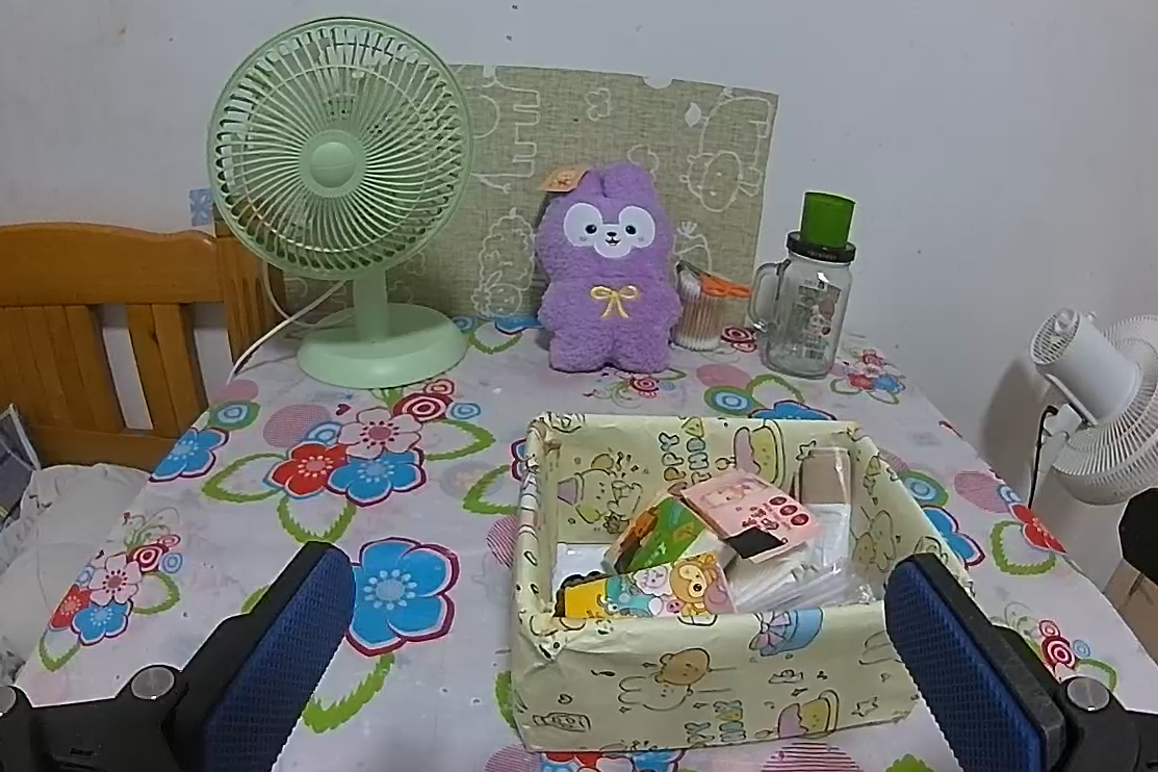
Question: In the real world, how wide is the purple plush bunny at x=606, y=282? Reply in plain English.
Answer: 13.0 centimeters or so.

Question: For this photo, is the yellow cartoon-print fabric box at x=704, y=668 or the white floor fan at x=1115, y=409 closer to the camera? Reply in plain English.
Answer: The yellow cartoon-print fabric box sits closer.

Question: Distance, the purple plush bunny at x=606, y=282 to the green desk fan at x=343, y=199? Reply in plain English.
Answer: Close to 25.6 centimeters.

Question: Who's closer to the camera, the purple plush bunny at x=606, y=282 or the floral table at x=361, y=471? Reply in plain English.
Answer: Pretty sure it's the floral table.

